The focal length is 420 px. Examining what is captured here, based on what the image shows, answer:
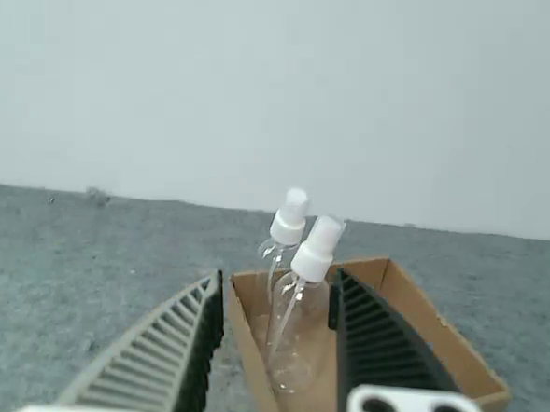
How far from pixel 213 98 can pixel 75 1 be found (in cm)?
18.5

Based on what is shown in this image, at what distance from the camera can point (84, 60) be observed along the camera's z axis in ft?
1.667

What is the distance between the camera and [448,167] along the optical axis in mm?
571

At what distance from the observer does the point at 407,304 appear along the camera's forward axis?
42.5cm

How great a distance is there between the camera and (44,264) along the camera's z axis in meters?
0.448

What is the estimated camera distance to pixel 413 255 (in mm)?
556

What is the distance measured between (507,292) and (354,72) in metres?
0.325

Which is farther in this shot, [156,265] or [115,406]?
[156,265]

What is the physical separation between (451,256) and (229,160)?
0.323 metres

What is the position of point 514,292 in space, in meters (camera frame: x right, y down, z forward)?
(0.293, 0.106, 0.522)

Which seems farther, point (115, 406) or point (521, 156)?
point (521, 156)

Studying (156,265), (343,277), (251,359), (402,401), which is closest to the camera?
(402,401)

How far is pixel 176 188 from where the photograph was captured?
596 millimetres

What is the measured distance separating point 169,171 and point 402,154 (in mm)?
317

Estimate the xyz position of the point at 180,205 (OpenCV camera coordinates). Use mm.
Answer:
(-130, -1, 578)

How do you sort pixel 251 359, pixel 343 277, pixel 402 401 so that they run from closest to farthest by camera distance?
pixel 402 401 → pixel 343 277 → pixel 251 359

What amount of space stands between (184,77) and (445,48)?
30.8cm

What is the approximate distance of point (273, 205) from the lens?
0.612m

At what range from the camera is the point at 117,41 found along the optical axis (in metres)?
0.498

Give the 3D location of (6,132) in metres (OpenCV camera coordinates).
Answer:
(-0.359, -0.098, 0.559)

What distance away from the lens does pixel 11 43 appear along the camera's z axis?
1.653 feet

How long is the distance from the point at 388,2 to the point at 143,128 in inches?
13.01

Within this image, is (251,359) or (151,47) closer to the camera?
(251,359)
